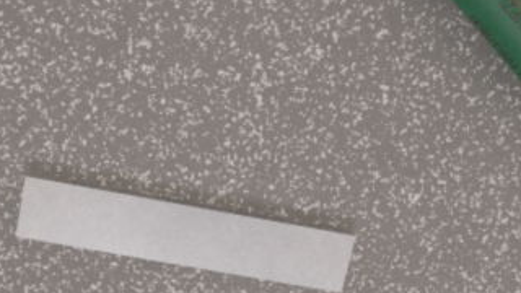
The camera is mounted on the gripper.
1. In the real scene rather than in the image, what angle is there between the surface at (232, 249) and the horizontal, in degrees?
0
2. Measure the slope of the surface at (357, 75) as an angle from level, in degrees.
0
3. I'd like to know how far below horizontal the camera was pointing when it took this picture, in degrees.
74
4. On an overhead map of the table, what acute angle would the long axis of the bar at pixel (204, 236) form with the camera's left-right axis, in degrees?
12
